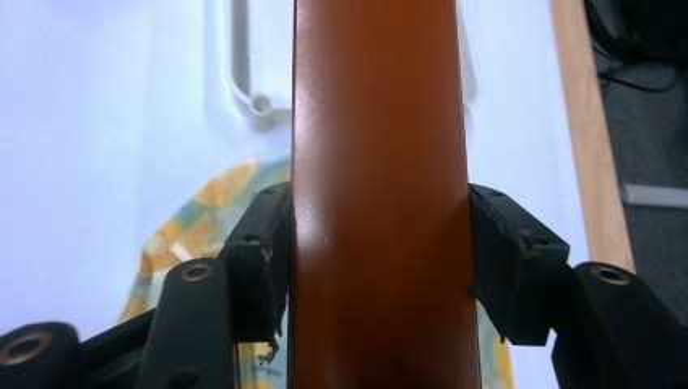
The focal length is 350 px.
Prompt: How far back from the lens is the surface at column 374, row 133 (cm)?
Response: 8.7 cm

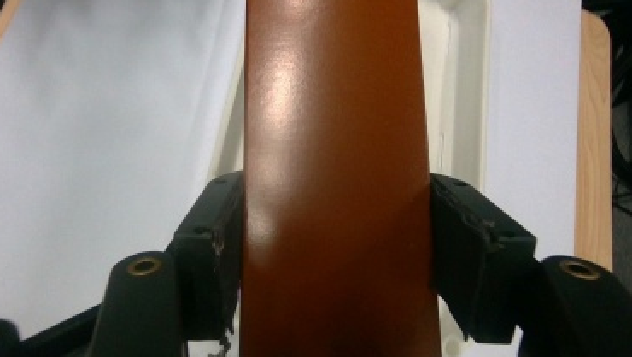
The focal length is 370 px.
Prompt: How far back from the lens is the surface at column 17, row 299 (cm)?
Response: 20.7 cm

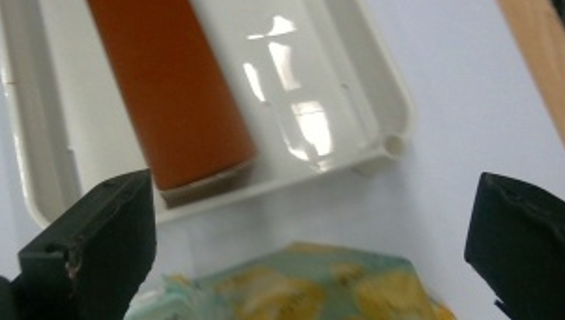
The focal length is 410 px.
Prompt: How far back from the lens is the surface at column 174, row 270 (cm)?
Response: 21.7 cm

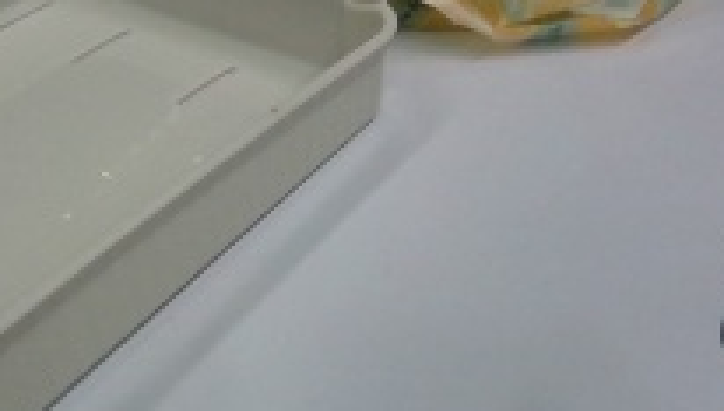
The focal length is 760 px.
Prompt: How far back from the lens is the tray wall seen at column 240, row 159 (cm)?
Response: 22.1 cm

